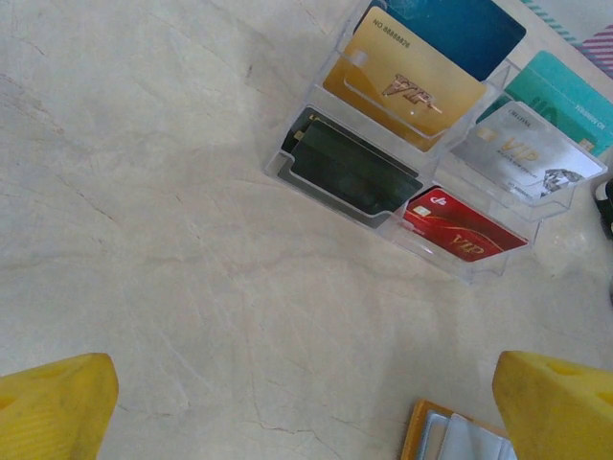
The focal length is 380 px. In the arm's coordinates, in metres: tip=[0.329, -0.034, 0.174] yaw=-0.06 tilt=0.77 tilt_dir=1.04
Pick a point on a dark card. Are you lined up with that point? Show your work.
Dark card: at (350, 172)
Spot straight below the gripper: (203, 338)
Gap right in the image ≈ 0.084 m
Gap up in the image ≈ 0.104 m
Image right, in the arm's axes = (cos(yaw), sin(yaw)) = (cos(-0.06), sin(-0.06)) = (0.998, -0.060)
Image up, in the arm's axes = (-sin(yaw), cos(yaw)) = (0.060, 0.998)
Move = gap right × image right + gap up × image up = 0.084 × (0.998, -0.060) + 0.104 × (0.060, 0.998) = (0.090, 0.099) m
New position = tip + move = (0.329, -0.034) + (0.090, 0.099) = (0.419, 0.065) m
Length of the move = √(0.090² + 0.099²) = 0.134 m
Lined up (within 0.02 m)? 0.134 ≥ 0.02, so no
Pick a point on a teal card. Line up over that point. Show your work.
Teal card: at (566, 97)
Spot straight below the gripper: (203, 338)
Gap right in the image ≈ 0.201 m
Gap up in the image ≈ 0.145 m
Image right, in the arm's axes = (cos(yaw), sin(yaw)) = (cos(-0.06), sin(-0.06)) = (0.998, -0.060)
Image up, in the arm's axes = (-sin(yaw), cos(yaw)) = (0.060, 0.998)
Move = gap right × image right + gap up × image up = 0.201 × (0.998, -0.060) + 0.145 × (0.060, 0.998) = (0.209, 0.133) m
New position = tip + move = (0.329, -0.034) + (0.209, 0.133) = (0.538, 0.099) m
Length of the move = √(0.209² + 0.133²) = 0.248 m
Already lined up (within 0.02 m)? 0.248 ≥ 0.02, so no
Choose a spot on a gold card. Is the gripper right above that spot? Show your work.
Gold card: at (402, 81)
Spot straight below the gripper: (203, 338)
Gap right in the image ≈ 0.099 m
Gap up in the image ≈ 0.150 m
Image right, in the arm's axes = (cos(yaw), sin(yaw)) = (cos(-0.06), sin(-0.06)) = (0.998, -0.060)
Image up, in the arm's axes = (-sin(yaw), cos(yaw)) = (0.060, 0.998)
Move = gap right × image right + gap up × image up = 0.099 × (0.998, -0.060) + 0.150 × (0.060, 0.998) = (0.108, 0.144) m
New position = tip + move = (0.329, -0.034) + (0.108, 0.144) = (0.437, 0.110) m
Length of the move = √(0.108² + 0.144²) = 0.180 m
Lined up (within 0.02 m)? 0.180 ≥ 0.02, so no
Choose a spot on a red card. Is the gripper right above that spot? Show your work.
Red card: at (465, 228)
Spot straight below the gripper: (203, 338)
Gap right in the image ≈ 0.178 m
Gap up in the image ≈ 0.074 m
Image right, in the arm's axes = (cos(yaw), sin(yaw)) = (cos(-0.06), sin(-0.06)) = (0.998, -0.060)
Image up, in the arm's axes = (-sin(yaw), cos(yaw)) = (0.060, 0.998)
Move = gap right × image right + gap up × image up = 0.178 × (0.998, -0.060) + 0.074 × (0.060, 0.998) = (0.182, 0.063) m
New position = tip + move = (0.329, -0.034) + (0.182, 0.063) = (0.511, 0.029) m
Length of the move = √(0.182² + 0.063²) = 0.193 m
Lined up (within 0.02 m)? 0.193 ≥ 0.02, so no
